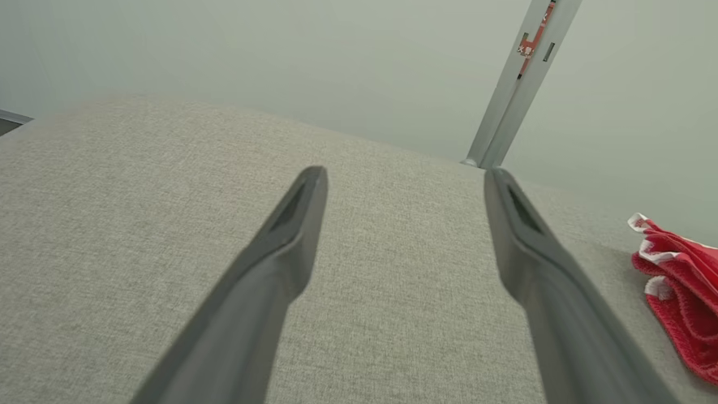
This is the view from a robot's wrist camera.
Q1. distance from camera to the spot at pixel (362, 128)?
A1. 77.3 centimeters

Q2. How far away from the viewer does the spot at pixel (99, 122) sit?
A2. 37.5 centimeters

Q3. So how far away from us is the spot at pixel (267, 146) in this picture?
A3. 39.2 centimeters

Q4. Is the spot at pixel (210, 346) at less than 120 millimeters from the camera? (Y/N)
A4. Y

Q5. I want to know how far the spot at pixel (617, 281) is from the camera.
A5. 33.1 centimeters

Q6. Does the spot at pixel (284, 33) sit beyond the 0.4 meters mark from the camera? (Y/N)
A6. Y

